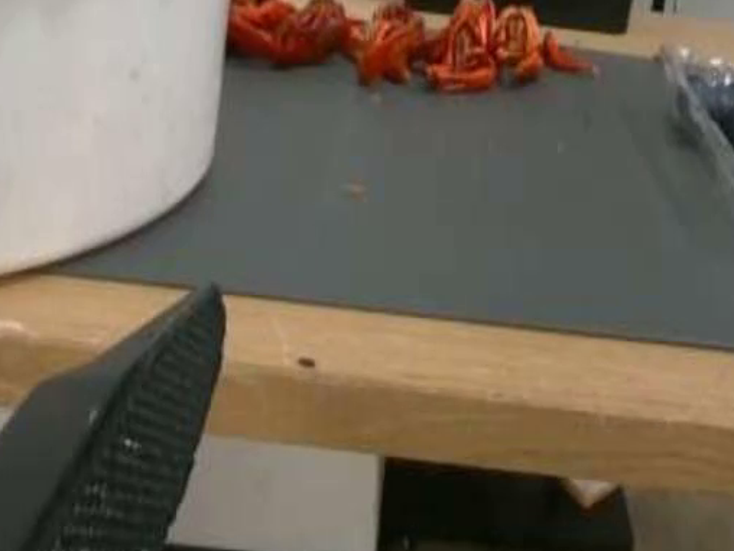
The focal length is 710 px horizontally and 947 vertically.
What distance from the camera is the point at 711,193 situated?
349 mm

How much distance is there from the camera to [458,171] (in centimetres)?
35.2

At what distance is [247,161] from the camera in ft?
1.138

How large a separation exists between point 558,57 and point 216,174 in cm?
30.7

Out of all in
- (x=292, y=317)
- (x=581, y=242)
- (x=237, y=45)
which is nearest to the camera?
(x=292, y=317)

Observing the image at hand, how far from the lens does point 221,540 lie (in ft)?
3.996

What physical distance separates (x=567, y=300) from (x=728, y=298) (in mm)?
67

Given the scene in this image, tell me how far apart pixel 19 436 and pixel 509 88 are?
43.1 centimetres

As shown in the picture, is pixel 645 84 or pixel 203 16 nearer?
pixel 203 16

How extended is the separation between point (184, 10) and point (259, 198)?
0.073m

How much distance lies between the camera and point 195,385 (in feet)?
0.351

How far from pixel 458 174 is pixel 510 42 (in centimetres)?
21.5

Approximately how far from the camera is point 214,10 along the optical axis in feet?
0.931

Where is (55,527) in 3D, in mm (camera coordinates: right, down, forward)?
(-30, 18, 74)

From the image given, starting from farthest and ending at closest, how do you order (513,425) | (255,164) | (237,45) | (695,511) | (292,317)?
(695,511) > (237,45) > (255,164) > (292,317) > (513,425)

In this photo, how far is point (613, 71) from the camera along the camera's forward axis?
0.537 metres

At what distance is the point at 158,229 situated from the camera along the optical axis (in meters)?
0.289

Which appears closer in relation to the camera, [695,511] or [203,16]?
[203,16]

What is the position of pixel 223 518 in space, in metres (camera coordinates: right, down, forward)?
(-0.230, 0.296, 1.203)

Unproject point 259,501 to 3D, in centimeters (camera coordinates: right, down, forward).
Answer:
(-16.9, 27.1, 117.8)

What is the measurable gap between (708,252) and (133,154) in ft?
0.781

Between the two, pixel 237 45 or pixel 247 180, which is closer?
pixel 247 180

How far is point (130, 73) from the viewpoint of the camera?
0.826 feet
